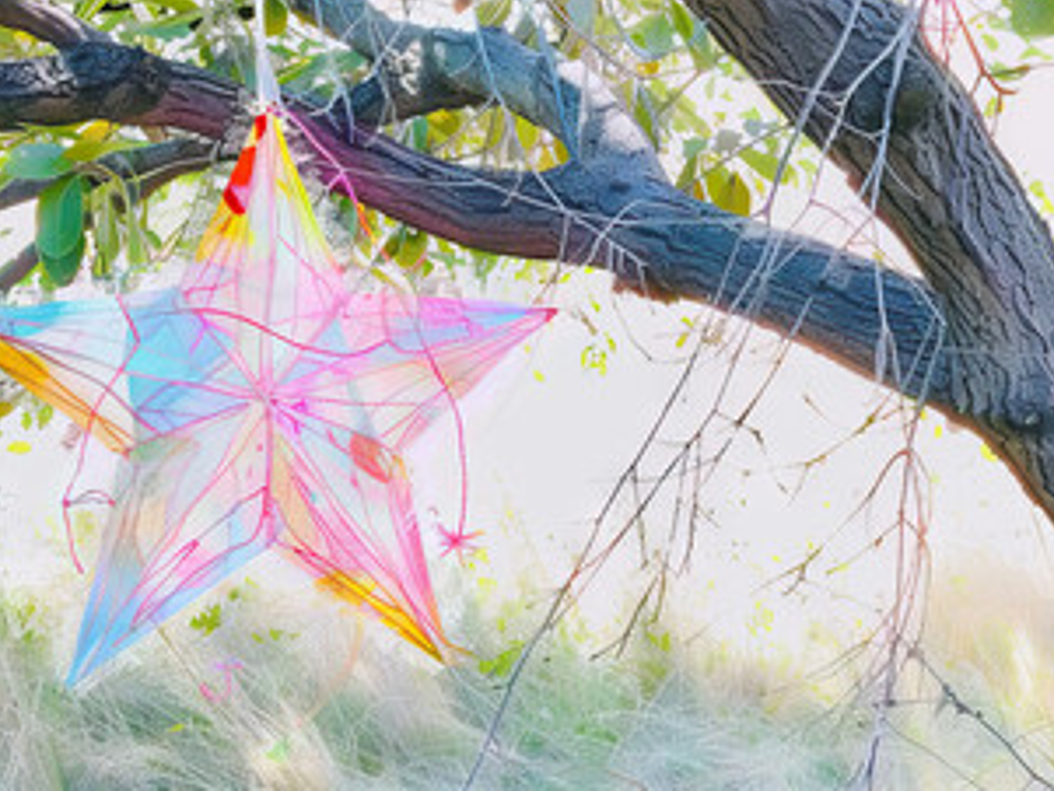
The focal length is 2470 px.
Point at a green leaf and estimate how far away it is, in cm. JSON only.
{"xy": [61, 229], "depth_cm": 205.9}
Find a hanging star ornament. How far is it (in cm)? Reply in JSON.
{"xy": [257, 414], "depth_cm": 163.4}
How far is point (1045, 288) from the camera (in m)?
1.930
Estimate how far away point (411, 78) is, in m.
2.232
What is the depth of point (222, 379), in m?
1.640
